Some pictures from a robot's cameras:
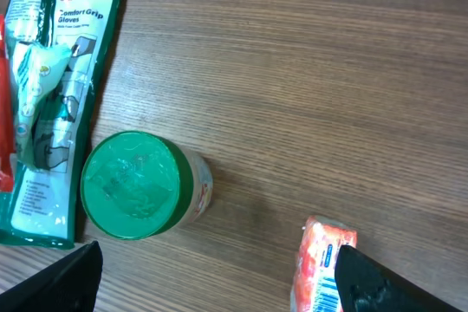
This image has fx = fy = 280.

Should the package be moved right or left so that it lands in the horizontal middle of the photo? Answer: left
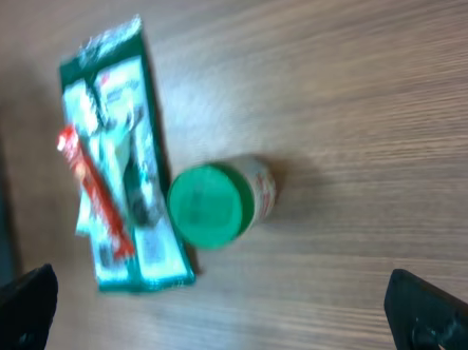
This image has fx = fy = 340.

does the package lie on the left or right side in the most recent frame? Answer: left
